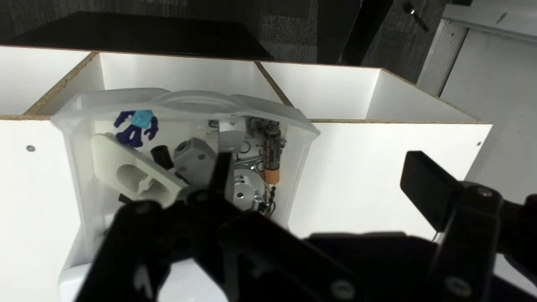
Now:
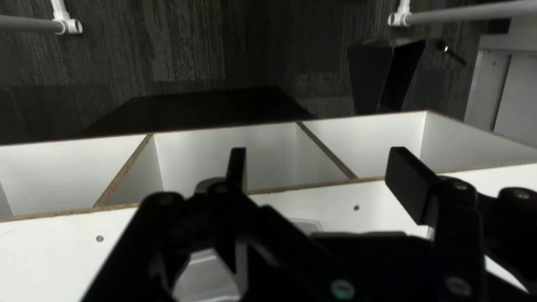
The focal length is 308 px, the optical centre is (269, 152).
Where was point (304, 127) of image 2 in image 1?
[262, 68]
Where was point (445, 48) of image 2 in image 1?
[412, 12]
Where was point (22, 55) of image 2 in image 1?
out of view
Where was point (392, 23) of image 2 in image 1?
out of view
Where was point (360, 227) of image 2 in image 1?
[297, 163]
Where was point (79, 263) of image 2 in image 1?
[8, 171]
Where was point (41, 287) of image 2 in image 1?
out of view
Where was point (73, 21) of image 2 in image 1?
out of view
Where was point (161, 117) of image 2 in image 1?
[110, 36]
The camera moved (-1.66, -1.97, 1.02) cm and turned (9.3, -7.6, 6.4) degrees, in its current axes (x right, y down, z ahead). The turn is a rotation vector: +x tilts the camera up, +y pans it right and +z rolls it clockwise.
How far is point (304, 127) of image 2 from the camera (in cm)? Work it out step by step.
In image 1: (262, 68)
Lens distortion: small
Corrected for the turn = (262, 68) rotated by (-9.3, 7.6, -6.4) degrees = (296, 119)
Disparity in x = 296 - 304 = -8 px, too small to triangulate
Depth by eye ≈ 59.8 cm
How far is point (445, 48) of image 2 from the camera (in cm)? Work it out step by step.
In image 1: (412, 12)
Lens distortion: small
Corrected for the turn = (412, 12) rotated by (-9.3, 7.6, -6.4) degrees = (440, 44)
Disparity in x = 440 - 445 = -5 px, too small to triangulate
Depth by eye ≈ 114.0 cm
